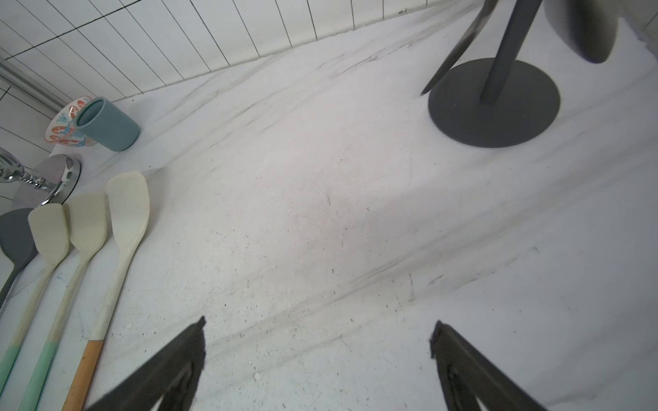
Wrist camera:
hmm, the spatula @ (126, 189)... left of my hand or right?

left

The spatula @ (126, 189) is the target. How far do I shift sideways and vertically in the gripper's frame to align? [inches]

12.1in left and 2.1in down

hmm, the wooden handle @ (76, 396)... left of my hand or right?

left

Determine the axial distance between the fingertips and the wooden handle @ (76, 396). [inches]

approx. 3.4in

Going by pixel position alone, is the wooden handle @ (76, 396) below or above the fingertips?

below

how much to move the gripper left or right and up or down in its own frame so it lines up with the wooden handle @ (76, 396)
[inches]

11.5in left and 8.9in down

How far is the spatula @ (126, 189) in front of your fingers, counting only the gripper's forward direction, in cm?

approx. 26.9cm

